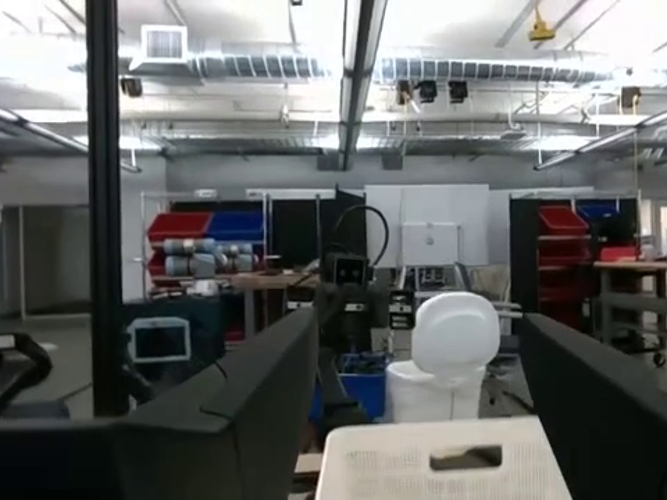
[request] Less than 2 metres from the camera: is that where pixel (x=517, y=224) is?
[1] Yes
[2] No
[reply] [2]
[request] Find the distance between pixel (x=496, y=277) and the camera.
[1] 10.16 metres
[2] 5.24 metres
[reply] [2]
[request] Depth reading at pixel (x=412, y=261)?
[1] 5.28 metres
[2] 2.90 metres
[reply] [1]
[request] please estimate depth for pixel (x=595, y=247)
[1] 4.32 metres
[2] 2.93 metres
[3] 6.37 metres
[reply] [1]
